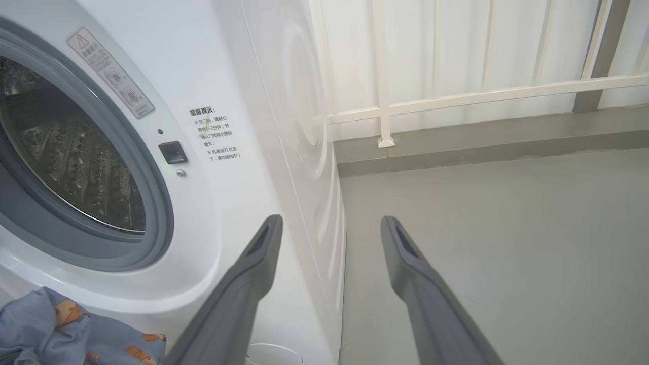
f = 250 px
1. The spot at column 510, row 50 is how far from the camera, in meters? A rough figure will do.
about 0.91 meters
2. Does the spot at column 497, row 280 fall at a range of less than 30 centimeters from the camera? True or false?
false
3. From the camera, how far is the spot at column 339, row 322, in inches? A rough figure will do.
about 20 inches
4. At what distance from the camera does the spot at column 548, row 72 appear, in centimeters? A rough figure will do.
about 92 centimeters
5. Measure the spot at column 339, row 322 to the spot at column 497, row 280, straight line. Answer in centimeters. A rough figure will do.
about 38 centimeters
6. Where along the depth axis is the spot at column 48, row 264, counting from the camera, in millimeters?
about 389 millimeters
